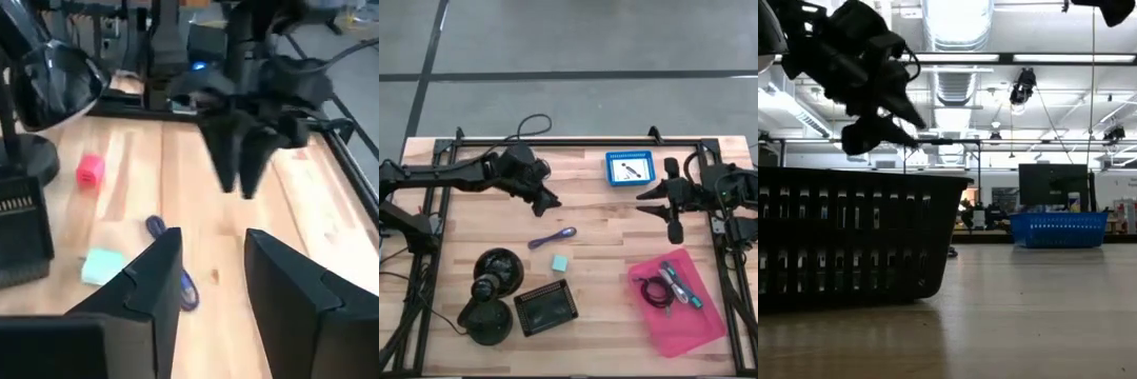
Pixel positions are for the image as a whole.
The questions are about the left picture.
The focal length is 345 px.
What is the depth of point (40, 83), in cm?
38.4
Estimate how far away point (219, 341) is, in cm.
38.7
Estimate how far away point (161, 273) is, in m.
0.075
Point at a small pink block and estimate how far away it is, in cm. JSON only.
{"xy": [91, 172], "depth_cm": 52.4}
